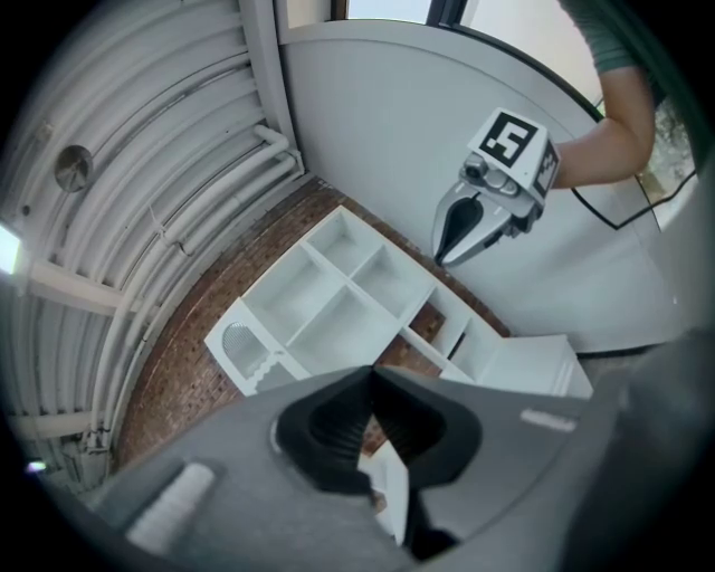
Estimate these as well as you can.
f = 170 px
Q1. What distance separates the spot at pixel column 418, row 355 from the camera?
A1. roughly 98.1 centimeters

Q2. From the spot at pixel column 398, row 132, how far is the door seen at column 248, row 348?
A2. roughly 118.6 centimeters

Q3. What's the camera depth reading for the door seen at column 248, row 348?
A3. roughly 63.4 centimeters

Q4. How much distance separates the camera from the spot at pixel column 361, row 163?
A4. roughly 91.9 centimeters

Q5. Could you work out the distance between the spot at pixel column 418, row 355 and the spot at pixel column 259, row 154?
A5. roughly 158.2 centimeters

